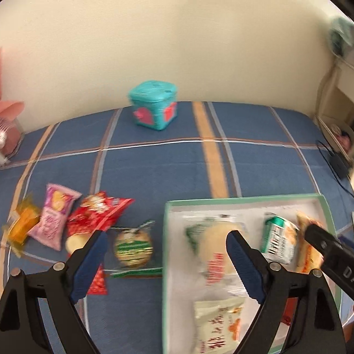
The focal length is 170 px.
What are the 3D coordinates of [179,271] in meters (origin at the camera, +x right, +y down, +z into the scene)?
(0.005, 0.122, 0.193)

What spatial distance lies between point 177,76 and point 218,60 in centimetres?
11.9

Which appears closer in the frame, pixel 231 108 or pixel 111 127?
pixel 111 127

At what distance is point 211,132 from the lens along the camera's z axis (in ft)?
1.115

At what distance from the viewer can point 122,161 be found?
29.7 cm

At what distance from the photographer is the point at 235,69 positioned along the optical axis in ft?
1.224

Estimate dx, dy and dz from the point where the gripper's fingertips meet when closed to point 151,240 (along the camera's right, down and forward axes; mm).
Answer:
(-26, 46, 91)

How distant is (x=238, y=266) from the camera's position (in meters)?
0.086

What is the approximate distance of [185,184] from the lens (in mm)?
269

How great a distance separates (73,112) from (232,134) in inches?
18.20

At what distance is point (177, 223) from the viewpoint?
231 millimetres

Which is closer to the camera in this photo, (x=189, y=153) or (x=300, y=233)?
(x=300, y=233)

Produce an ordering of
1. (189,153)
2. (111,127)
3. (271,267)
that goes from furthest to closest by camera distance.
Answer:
(111,127) → (189,153) → (271,267)

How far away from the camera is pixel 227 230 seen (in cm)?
15.1

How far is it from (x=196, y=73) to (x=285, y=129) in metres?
0.280

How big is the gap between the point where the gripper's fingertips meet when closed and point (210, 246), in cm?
5.0

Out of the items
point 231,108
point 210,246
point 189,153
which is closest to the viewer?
point 210,246

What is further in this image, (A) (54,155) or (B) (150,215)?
(A) (54,155)

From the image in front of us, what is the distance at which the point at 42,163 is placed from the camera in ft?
1.003

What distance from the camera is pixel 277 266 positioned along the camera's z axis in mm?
66

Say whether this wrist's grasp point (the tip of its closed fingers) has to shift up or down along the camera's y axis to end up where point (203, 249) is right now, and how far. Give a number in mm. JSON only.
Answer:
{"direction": "down", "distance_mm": 27}

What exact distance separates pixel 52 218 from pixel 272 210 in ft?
1.165

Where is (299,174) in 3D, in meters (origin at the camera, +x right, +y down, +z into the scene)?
(0.259, -0.009, 0.284)

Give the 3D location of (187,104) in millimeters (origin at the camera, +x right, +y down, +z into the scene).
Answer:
(30, -192, 415)

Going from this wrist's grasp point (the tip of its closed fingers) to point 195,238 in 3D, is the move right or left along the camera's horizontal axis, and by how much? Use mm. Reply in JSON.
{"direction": "right", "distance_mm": 32}

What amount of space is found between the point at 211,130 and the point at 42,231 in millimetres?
368

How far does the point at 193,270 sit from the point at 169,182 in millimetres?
141
